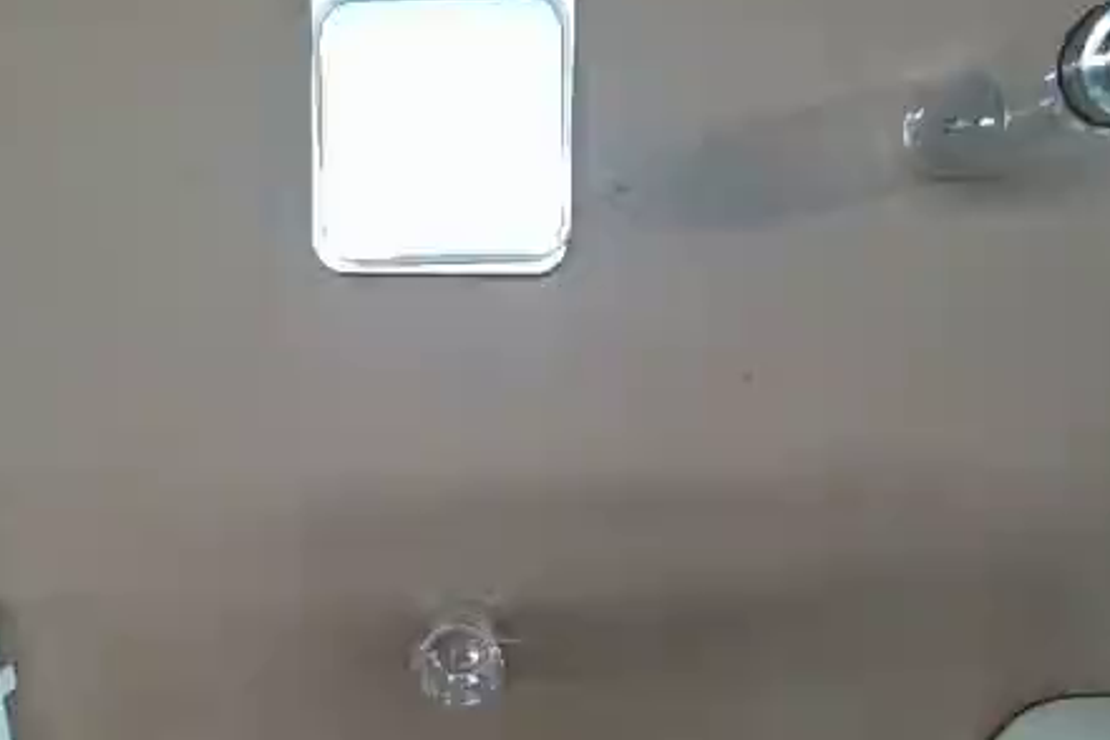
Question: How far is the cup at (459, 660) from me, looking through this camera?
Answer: 24.9 inches

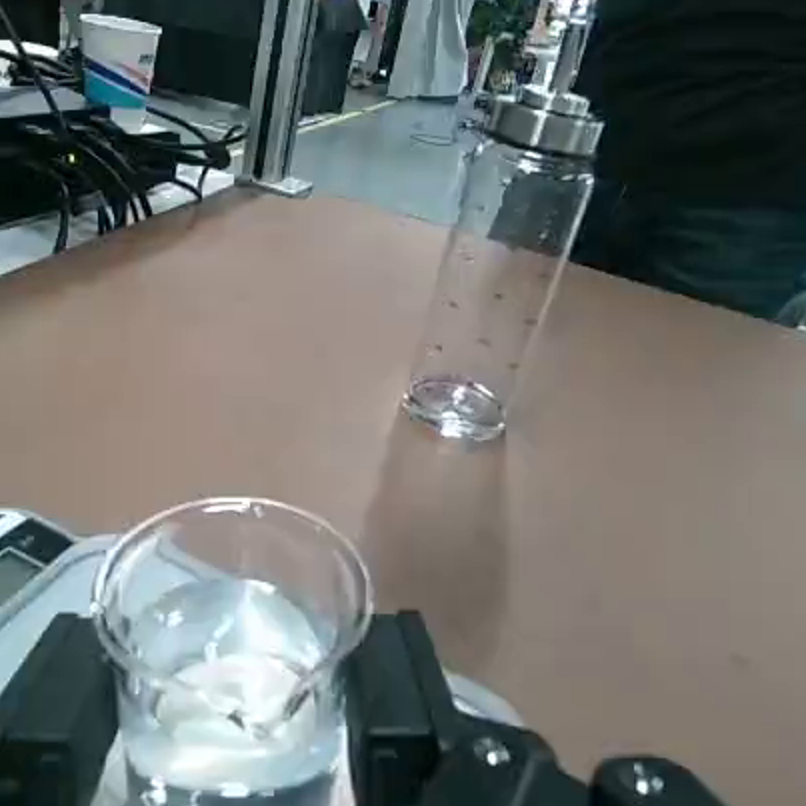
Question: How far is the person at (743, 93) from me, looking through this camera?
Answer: 29.5 inches

